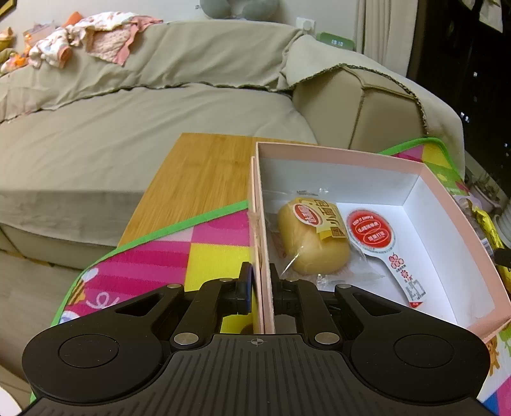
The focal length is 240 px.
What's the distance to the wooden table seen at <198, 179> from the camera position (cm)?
It's about 27.4 centimeters away.
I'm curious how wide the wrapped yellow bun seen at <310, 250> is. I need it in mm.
49 millimeters
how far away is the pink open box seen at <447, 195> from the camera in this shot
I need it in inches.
6.7 inches or so.
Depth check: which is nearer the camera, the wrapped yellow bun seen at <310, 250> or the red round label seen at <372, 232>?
the wrapped yellow bun
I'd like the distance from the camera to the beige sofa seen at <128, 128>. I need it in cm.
About 49.6 centimeters from the camera.
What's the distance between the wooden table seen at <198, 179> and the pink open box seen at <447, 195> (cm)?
Around 26.8 centimeters.
